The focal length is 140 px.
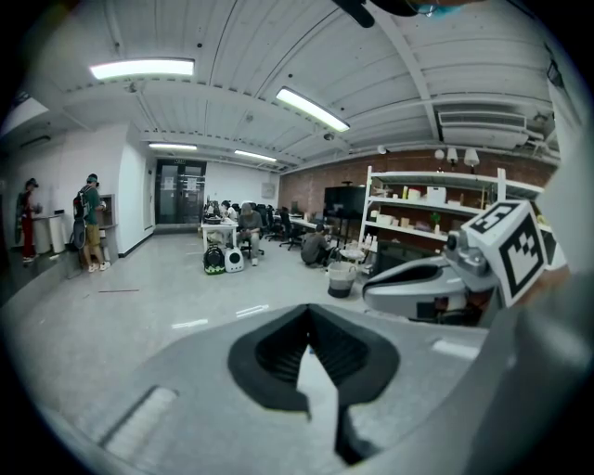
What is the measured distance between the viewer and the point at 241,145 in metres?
3.232

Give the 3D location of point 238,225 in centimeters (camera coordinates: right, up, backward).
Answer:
(-122.5, 18.7, -260.3)

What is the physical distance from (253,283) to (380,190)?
2502 mm

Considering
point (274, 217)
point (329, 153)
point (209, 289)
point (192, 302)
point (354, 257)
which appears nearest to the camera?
point (192, 302)

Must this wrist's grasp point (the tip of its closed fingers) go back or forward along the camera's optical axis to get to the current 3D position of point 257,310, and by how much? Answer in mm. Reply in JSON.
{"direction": "forward", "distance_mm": 1257}

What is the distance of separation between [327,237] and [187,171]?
492.2 centimetres

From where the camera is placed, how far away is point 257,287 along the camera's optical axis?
180.5 cm

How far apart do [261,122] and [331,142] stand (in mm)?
1559

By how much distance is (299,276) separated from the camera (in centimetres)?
227.0

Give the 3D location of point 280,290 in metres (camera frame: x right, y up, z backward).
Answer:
(-0.280, -0.751, -1.803)

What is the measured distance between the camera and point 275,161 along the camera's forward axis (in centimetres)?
451.9

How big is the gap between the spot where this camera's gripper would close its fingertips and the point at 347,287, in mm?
1882

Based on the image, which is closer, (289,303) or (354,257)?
(289,303)

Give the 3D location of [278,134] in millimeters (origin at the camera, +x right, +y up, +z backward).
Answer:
(-526, 2364, -2821)

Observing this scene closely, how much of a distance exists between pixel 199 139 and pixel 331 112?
3.207 m

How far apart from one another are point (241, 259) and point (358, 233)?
7.811 ft

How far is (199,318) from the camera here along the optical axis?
106.3cm

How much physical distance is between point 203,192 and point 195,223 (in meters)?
1.082

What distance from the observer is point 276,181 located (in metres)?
5.443

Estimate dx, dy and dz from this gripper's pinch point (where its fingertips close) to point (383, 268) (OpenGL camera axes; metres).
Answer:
(0.670, -0.221, -0.933)

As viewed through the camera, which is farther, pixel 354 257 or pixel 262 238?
pixel 262 238

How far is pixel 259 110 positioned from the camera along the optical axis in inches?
74.81

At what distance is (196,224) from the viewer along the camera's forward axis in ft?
13.151

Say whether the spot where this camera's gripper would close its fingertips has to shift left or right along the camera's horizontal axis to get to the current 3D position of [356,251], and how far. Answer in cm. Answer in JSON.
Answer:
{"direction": "right", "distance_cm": 96.4}

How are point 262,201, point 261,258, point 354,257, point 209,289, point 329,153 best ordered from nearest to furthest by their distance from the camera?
point 209,289 < point 354,257 < point 261,258 < point 329,153 < point 262,201

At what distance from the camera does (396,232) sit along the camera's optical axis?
7.263 feet
